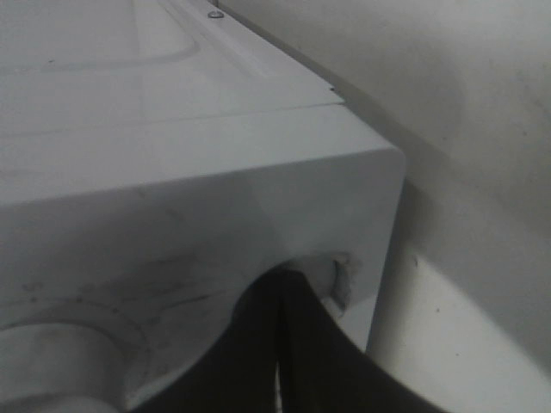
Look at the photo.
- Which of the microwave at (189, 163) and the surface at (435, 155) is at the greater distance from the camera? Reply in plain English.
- Looks like the surface at (435, 155).
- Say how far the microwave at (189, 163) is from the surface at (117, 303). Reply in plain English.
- It comes to 0.035 meters.
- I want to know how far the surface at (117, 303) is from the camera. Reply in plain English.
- The camera is 0.096 meters from the surface at (117, 303).
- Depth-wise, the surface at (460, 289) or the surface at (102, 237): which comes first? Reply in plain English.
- The surface at (102, 237), I think.
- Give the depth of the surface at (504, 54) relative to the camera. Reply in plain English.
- That's 0.099 meters.
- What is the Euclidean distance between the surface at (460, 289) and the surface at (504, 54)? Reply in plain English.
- Close to 0.063 meters.
